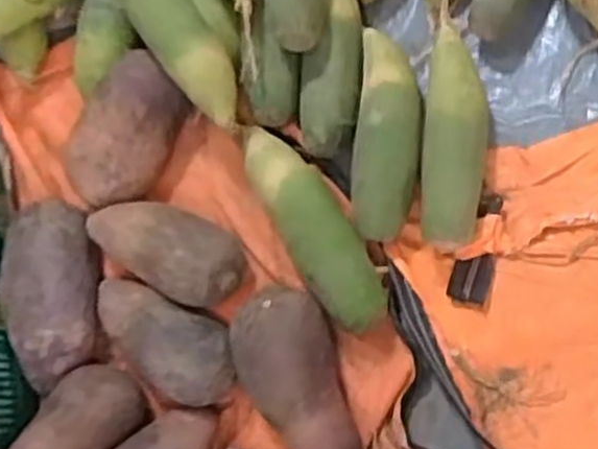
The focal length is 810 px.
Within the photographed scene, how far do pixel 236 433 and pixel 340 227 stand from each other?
0.208 m

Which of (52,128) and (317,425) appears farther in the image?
(52,128)

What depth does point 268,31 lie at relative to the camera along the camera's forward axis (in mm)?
766

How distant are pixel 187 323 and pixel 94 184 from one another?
0.158 metres

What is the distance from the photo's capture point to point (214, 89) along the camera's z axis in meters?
0.742

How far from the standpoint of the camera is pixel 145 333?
2.402 feet

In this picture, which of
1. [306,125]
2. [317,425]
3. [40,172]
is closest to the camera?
[317,425]

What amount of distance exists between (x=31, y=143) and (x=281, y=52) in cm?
27.6

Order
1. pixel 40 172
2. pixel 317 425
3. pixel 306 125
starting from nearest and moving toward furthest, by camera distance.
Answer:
pixel 317 425
pixel 306 125
pixel 40 172

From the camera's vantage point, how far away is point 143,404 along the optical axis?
769mm

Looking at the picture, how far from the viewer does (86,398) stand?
739mm

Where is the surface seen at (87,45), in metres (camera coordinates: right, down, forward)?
(-0.193, -0.172, 0.853)

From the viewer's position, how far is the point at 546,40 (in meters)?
0.761

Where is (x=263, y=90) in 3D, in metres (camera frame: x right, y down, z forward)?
(-0.028, -0.124, 0.779)

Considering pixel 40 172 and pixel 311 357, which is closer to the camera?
pixel 311 357

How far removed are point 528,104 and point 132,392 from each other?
1.435ft

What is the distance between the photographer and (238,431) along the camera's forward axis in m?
0.759

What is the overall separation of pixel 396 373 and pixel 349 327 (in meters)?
0.058

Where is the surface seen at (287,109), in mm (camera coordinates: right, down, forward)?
(-7, -108, 785)

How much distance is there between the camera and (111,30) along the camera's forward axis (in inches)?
33.48

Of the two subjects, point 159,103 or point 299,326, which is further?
point 159,103

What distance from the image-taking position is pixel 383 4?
2.711 feet

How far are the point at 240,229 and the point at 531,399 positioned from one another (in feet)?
1.025
